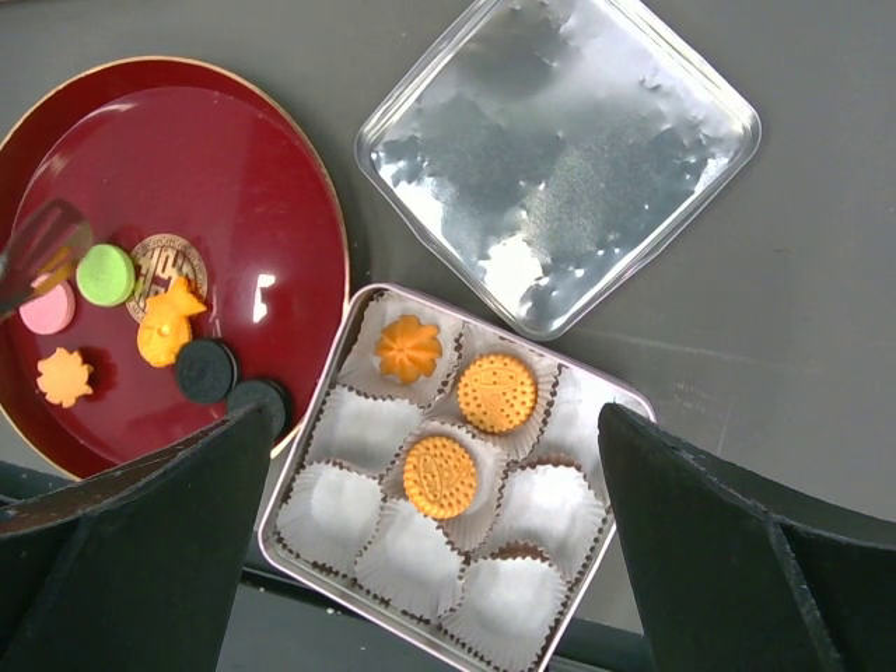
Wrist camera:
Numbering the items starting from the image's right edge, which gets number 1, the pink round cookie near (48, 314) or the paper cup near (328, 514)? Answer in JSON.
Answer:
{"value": "the paper cup"}
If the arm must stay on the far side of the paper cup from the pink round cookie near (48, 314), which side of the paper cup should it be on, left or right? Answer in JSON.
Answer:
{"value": "right"}
